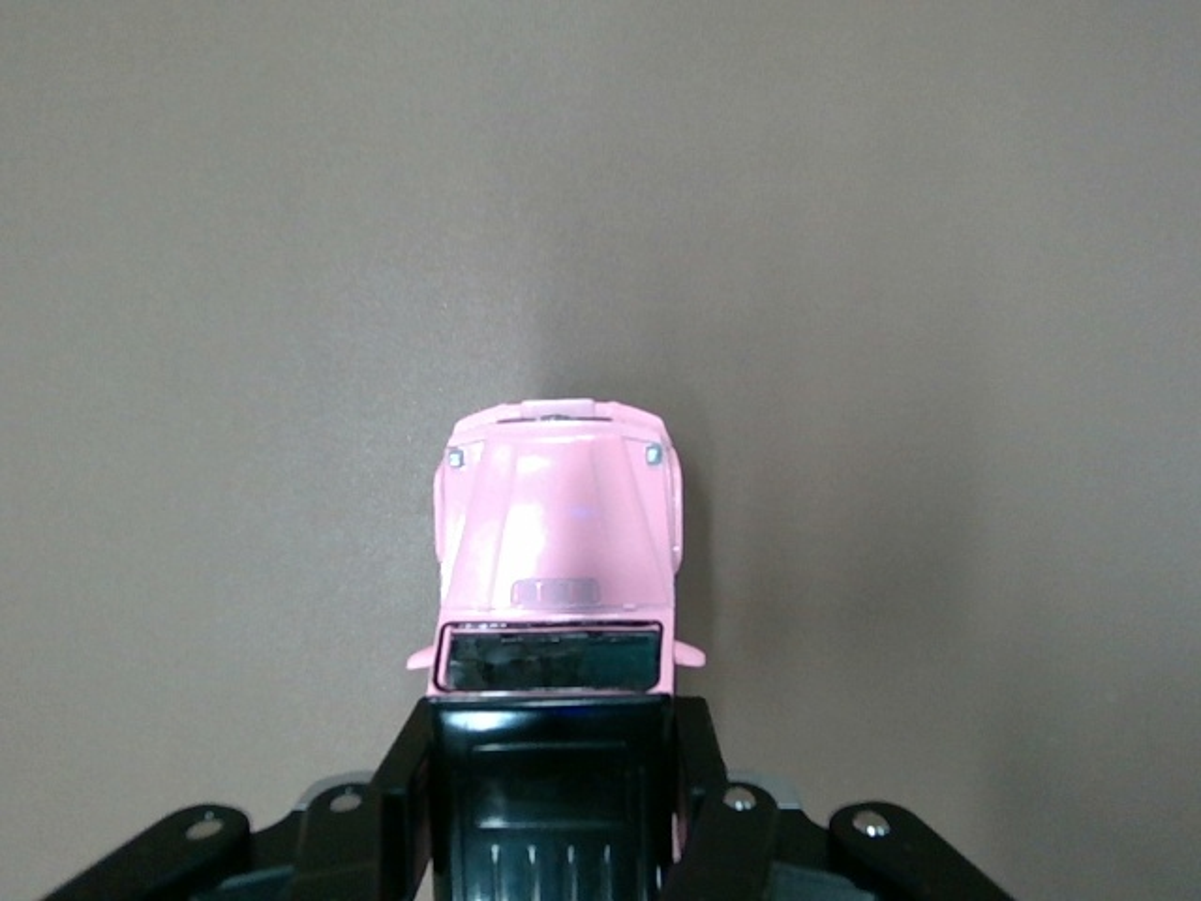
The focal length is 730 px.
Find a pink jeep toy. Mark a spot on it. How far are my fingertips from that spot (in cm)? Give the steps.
Where the fingertips would meet: pixel (560, 733), depth ~ 16.4 cm
Pink jeep toy: pixel (556, 492), depth ~ 14.3 cm
Ahead = object depth - fingertip depth = 14.3 - 16.4 = -2.1 cm
Right of the fingertips ~ 0.1 cm
Down from the fingertips ~ -5.6 cm
Distance = sqrt(ahead**2 + right**2 + down**2) = sqrt((-2.1)**2 + 0.1**2 + (-5.6)**2) = 6.0 cm
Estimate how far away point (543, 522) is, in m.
0.142
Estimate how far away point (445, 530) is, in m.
0.150
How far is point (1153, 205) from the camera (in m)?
0.219
